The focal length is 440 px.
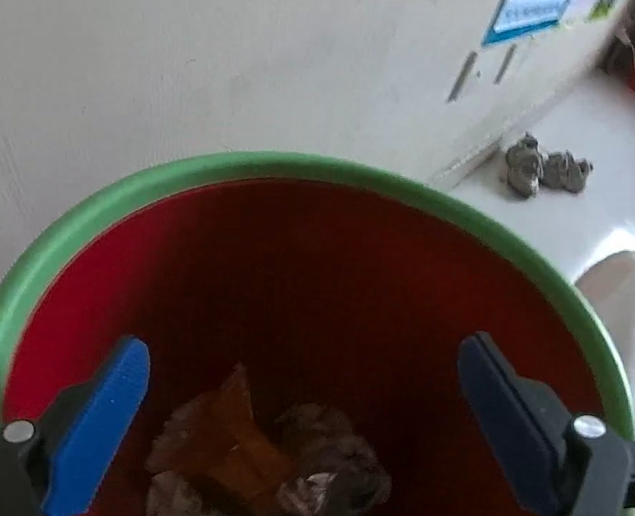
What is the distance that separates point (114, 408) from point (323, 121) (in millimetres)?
346

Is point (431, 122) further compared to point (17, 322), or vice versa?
point (431, 122)

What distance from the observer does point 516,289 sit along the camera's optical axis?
18.7 cm

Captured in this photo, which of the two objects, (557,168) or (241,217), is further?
(557,168)

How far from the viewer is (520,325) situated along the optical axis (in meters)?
0.186

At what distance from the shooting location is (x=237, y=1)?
0.224m

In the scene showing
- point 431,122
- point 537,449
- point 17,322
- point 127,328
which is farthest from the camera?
point 431,122

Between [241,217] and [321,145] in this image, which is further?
[321,145]

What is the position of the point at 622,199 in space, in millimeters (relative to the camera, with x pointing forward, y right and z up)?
(1109, 944, 158)

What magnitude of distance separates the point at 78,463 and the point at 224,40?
0.244 metres

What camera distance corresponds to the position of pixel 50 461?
0.064 metres

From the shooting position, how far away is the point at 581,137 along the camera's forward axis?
1266 mm

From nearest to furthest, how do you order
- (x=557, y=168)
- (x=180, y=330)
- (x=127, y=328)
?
(x=127, y=328), (x=180, y=330), (x=557, y=168)

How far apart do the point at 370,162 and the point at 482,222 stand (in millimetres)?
359

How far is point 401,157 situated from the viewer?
0.609 m

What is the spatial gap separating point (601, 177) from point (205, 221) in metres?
1.357

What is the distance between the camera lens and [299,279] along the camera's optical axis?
0.721 ft

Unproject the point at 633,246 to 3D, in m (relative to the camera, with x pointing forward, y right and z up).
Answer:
(0.984, 0.873, 0.011)

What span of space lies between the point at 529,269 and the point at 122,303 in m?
0.181

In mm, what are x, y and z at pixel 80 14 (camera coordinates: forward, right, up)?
(162, -113, 113)

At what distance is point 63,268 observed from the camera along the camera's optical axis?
0.140m

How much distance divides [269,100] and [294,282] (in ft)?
0.539

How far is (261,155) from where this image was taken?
0.635 ft
